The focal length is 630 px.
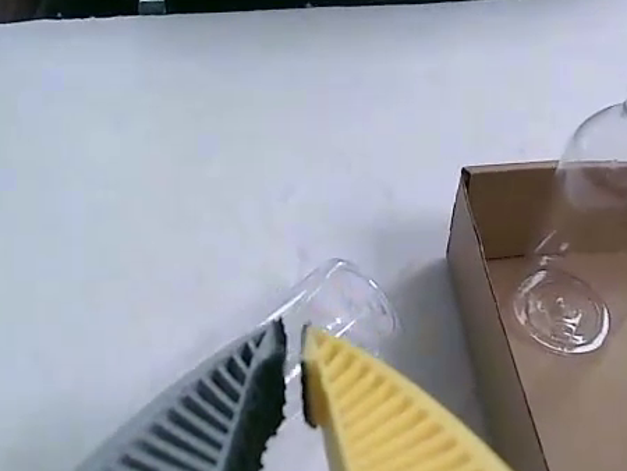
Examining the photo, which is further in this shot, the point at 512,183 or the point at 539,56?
the point at 539,56

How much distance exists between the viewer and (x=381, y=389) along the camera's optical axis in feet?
0.373

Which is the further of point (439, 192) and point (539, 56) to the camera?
point (539, 56)

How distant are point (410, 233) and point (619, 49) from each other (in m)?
0.210

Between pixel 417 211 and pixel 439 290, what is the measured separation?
0.048 metres

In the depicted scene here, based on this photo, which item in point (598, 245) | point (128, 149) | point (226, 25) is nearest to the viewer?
point (598, 245)

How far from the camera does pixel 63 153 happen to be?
0.328m

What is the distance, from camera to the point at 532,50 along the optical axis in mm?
389

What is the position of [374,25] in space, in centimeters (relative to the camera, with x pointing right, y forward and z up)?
(4.0, 41.0, 13.8)

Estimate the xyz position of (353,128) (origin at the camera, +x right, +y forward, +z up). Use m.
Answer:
(0.022, 0.342, 0.058)

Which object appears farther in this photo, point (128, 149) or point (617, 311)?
point (128, 149)

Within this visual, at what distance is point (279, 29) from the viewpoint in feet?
1.336

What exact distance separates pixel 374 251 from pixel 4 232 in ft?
0.556

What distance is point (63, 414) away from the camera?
23.6 centimetres

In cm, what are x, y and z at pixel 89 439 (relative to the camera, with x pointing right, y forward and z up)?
(-7.9, 22.9, -7.2)

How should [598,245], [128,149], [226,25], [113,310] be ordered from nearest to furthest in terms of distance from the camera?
[598,245], [113,310], [128,149], [226,25]

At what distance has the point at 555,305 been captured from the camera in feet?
0.796

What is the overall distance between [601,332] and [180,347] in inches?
6.49

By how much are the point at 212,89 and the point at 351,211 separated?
12.4 cm

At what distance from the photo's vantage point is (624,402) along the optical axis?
0.230 metres

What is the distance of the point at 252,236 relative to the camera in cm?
29.2

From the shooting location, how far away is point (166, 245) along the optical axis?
28.8cm

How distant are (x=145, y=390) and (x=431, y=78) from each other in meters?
0.240
